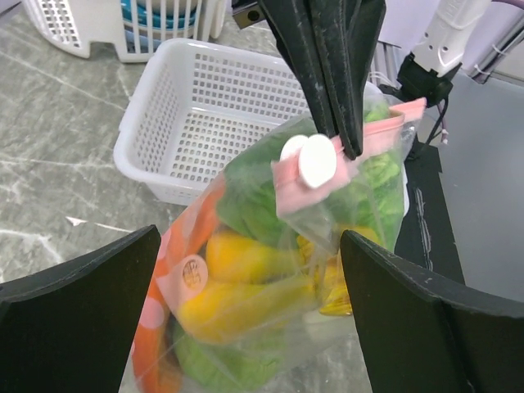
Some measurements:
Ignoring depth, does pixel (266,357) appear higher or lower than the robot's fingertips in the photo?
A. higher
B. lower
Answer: B
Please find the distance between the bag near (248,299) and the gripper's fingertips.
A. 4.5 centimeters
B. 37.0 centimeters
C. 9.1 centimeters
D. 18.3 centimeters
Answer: A
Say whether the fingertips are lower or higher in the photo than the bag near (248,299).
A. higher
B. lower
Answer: A
